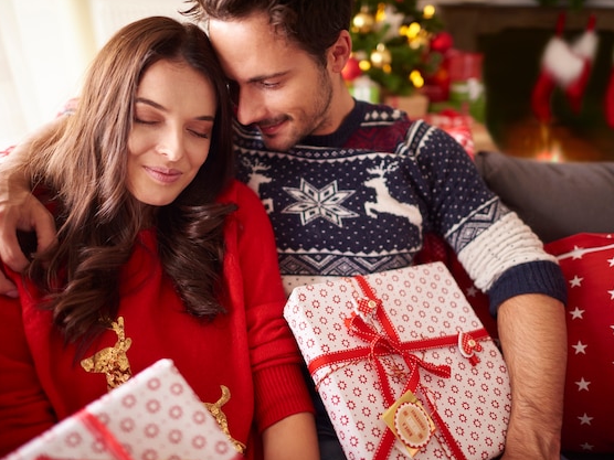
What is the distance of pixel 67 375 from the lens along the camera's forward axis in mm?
947

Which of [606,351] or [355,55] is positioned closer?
[606,351]

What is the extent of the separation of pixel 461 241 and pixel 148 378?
0.91 metres

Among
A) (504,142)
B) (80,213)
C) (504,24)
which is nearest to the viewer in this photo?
(80,213)

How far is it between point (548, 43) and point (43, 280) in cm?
485

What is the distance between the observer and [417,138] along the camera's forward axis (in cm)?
137

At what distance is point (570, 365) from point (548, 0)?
4.42 meters

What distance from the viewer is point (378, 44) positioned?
244cm

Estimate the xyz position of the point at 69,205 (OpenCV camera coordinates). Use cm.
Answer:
(-49, -5, 105)

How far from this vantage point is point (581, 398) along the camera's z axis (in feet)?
3.99

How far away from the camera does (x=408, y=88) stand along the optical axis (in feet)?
8.63

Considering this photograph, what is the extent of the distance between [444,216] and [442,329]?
35 cm

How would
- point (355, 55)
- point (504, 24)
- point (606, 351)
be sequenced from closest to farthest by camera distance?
point (606, 351) < point (355, 55) < point (504, 24)

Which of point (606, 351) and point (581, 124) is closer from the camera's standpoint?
point (606, 351)

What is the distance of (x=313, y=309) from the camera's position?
106cm

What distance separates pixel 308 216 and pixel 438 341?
441 mm

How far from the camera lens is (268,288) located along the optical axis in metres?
1.17

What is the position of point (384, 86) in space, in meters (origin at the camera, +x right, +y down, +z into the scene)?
(0.40, -0.74, 2.62)

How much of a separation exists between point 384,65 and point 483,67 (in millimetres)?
2414

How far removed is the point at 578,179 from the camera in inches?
60.0

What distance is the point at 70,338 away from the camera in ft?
3.12

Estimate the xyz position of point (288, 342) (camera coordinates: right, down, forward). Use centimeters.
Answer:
(-4, 25, 115)
